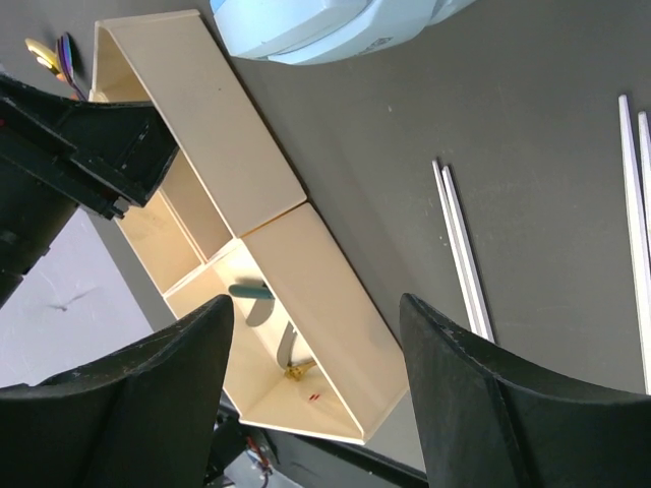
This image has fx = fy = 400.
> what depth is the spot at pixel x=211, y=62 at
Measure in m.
0.291 meters.
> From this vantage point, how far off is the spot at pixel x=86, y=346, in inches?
32.7 inches.
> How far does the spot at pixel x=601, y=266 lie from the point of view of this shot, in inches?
7.6 inches.
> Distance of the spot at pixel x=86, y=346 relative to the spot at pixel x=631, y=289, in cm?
93.1 centimeters.
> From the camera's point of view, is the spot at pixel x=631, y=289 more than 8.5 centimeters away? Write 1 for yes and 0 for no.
1
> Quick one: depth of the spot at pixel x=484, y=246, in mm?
231 millimeters.
